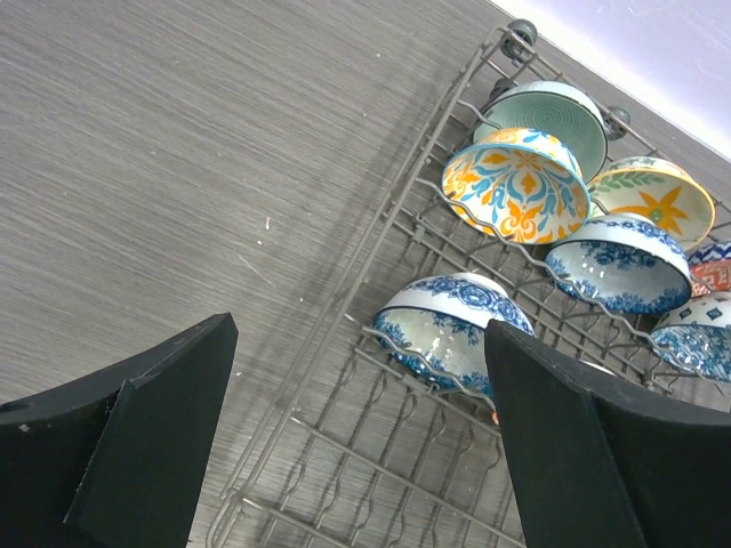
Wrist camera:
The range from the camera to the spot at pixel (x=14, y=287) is 11 inches.
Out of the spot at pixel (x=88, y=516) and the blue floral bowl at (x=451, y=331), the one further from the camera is the blue floral bowl at (x=451, y=331).
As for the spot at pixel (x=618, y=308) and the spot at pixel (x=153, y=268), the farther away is the spot at pixel (x=618, y=308).
